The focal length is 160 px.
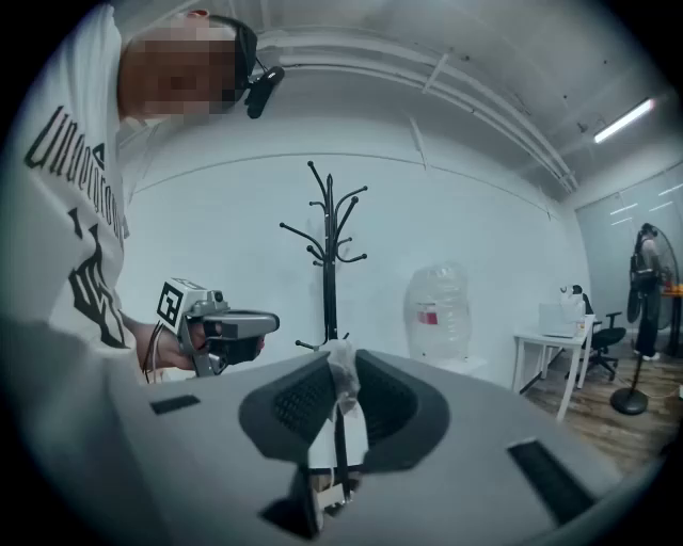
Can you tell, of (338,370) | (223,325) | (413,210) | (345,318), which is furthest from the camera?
(413,210)

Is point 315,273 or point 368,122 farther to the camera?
point 368,122

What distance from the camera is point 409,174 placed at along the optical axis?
100.4 cm

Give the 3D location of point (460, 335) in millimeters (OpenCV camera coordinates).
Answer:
(526, 295, 608)

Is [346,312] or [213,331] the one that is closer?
[213,331]

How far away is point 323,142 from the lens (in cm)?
96.4

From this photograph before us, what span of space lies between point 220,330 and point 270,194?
902 mm

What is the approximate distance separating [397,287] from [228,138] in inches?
65.60

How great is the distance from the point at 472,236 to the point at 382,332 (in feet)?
3.182

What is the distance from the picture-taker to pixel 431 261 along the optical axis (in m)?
0.917

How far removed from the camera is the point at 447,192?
103.1 centimetres

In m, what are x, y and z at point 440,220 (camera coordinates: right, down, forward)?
(0.653, -0.344, 0.977)

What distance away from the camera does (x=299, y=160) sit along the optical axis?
0.918 m

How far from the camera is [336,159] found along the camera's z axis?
95.0cm

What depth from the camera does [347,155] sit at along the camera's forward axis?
0.967m

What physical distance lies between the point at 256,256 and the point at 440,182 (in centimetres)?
136.4

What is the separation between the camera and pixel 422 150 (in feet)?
3.442

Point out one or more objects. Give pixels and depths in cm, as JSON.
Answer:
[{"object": "black coat stand", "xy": [328, 256], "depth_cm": 59.4}]
